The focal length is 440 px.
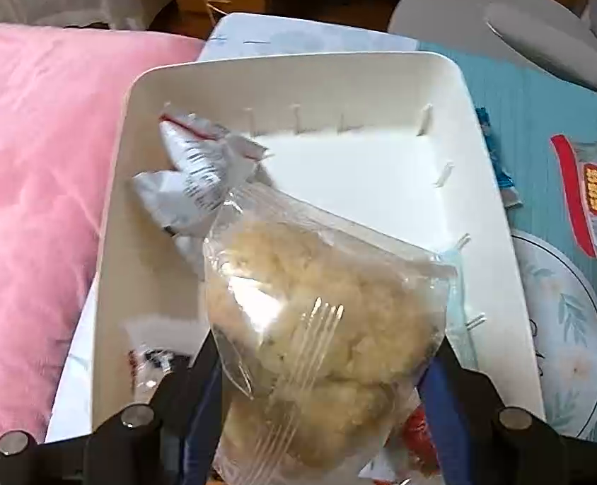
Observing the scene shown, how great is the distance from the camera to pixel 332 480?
10.5cm

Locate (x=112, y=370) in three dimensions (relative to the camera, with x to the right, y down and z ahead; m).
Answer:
(-0.108, 0.074, 0.228)

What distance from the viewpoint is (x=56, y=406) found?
0.283 meters

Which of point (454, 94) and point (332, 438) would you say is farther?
point (454, 94)

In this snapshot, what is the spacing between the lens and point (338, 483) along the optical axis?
0.107m

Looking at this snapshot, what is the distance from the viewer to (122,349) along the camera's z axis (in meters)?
0.245

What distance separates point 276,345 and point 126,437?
0.137 feet

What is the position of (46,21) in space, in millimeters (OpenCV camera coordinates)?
(-942, -796, 1253)

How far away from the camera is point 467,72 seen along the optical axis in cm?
39.6

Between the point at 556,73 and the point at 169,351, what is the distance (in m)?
0.476

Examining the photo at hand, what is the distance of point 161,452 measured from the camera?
0.071m

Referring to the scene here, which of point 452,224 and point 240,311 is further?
point 452,224

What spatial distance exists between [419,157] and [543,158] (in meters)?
0.126

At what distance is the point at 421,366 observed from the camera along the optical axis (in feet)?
0.331

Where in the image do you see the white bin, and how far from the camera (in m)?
(493,235), 0.250 m

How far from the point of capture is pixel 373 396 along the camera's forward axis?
100 mm

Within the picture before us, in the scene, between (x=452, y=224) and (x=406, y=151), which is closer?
(x=452, y=224)

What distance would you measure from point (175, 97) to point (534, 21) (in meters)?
0.402
